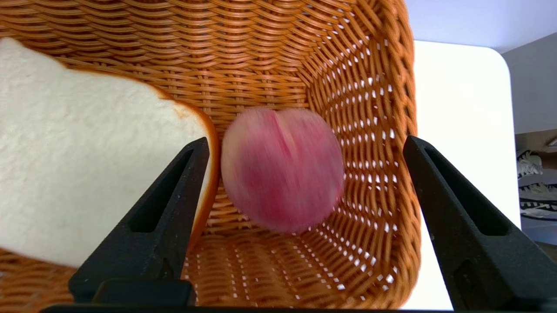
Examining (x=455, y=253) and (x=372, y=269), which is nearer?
(x=455, y=253)

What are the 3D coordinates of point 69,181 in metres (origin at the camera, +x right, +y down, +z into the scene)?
(-0.119, 0.013, 0.158)

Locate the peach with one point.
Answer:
[282, 170]

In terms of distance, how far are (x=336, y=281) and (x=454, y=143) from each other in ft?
0.665

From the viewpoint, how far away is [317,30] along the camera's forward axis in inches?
7.19

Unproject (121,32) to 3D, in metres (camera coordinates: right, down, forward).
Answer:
(-0.098, -0.077, 0.172)

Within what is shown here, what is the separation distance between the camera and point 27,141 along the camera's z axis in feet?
0.507

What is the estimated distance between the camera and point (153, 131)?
17.0cm

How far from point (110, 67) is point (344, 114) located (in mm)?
163

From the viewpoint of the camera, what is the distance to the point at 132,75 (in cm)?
19.5

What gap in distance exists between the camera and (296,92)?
22.1 cm

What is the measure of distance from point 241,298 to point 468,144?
0.266 metres

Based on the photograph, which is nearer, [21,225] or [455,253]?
[455,253]

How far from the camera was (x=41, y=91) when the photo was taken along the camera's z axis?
0.158 m

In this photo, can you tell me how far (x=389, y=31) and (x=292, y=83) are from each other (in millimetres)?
83

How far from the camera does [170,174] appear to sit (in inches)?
3.82

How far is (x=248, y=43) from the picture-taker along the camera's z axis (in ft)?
0.622

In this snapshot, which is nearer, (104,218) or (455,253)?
(455,253)
